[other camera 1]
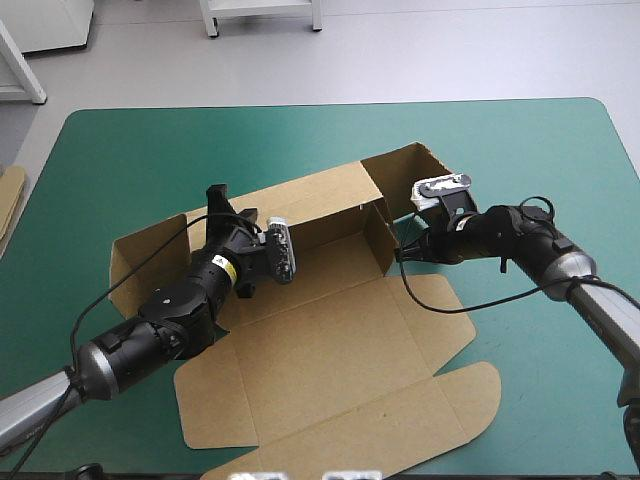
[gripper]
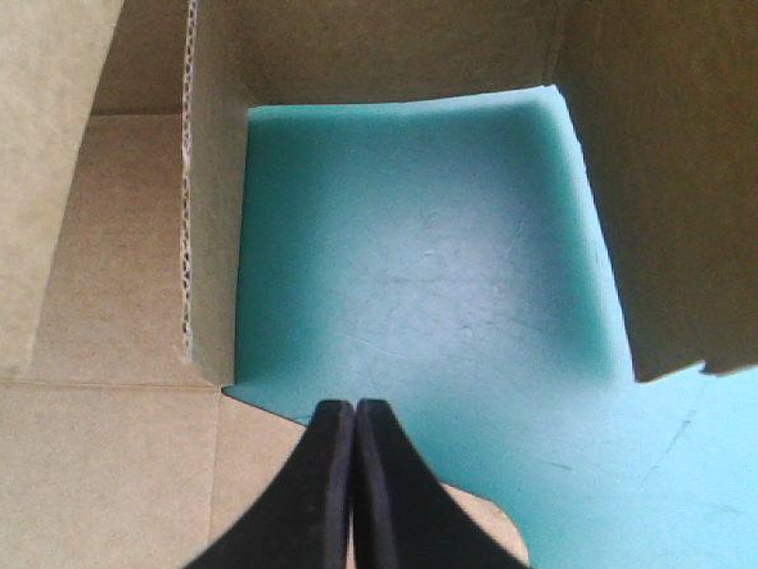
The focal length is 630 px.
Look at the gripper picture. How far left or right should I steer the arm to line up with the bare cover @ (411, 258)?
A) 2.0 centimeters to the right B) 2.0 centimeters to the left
A
